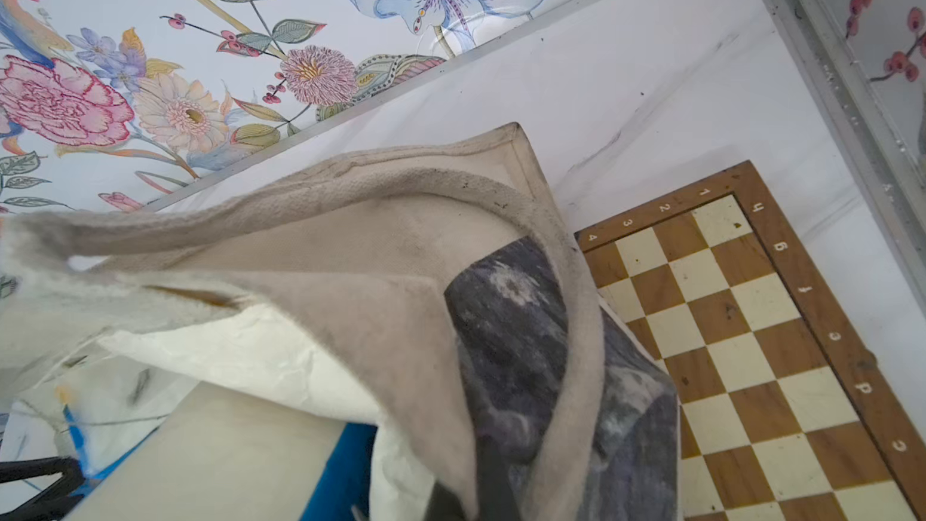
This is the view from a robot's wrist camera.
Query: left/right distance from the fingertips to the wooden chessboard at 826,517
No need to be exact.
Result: 0.18 metres right
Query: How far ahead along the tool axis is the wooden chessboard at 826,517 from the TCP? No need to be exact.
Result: 0.06 metres
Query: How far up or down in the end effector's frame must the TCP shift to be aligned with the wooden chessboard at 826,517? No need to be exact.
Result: 0.12 metres down
